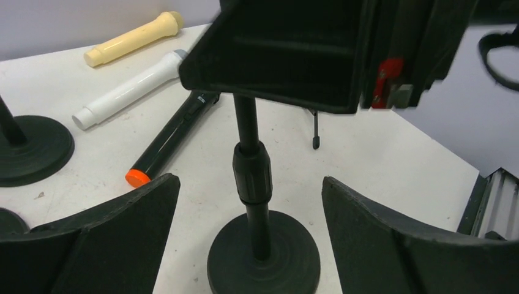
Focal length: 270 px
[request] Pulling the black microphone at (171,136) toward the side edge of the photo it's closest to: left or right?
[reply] left
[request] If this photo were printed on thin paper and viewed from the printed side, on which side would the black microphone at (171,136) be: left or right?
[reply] left
